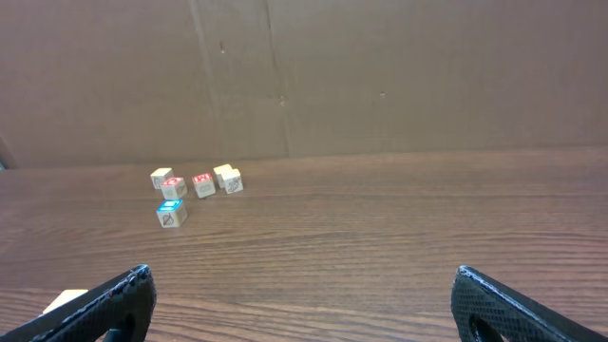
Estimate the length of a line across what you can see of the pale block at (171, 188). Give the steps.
Actual size ≈ 4.2 cm
Edge pixels: (161, 188), (186, 188)
Size in pixels = 186 - 161 = 25 px
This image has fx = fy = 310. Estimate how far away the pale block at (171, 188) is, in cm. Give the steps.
Depth = focal length × actual size / size in pixels = 310 × 4.2 / 25 = 52.1 cm
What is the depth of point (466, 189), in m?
0.46
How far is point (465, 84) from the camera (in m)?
0.53
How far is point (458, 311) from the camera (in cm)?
9.1
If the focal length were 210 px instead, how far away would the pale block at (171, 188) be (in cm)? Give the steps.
Depth = focal length × actual size / size in pixels = 210 × 4.2 / 25 = 35.3 cm
